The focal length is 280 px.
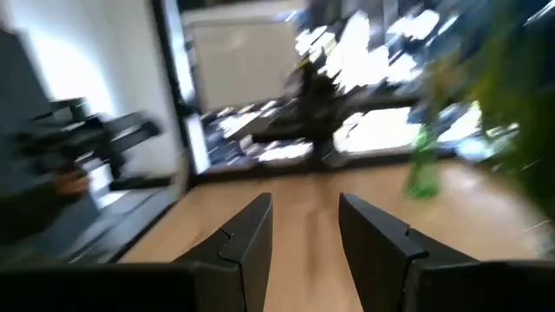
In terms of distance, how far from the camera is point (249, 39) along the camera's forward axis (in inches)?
115.50

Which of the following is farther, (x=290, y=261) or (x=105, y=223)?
(x=105, y=223)

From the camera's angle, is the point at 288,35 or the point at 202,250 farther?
the point at 288,35

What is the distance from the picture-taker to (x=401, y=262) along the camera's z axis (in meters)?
0.06

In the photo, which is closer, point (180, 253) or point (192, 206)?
point (180, 253)

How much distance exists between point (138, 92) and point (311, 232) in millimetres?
3467

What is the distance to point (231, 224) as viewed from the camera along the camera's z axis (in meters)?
0.08

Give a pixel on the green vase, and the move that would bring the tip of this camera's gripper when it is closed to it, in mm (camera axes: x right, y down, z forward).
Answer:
(425,172), offset (275, 11, 455)

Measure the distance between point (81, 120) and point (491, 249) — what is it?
89.5cm

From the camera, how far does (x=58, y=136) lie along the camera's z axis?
25.32 inches

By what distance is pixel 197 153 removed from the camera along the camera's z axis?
31.03 inches

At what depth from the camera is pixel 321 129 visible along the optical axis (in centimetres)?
77.3

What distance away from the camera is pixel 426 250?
0.207 feet

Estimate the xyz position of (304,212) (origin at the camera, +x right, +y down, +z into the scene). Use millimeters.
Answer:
(42, 108, 550)

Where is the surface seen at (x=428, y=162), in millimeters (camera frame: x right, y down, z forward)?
(293, 10, 566)

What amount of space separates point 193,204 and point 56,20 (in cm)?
304.9

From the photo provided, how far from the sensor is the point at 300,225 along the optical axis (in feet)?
1.65

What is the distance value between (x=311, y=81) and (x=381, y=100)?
548 mm
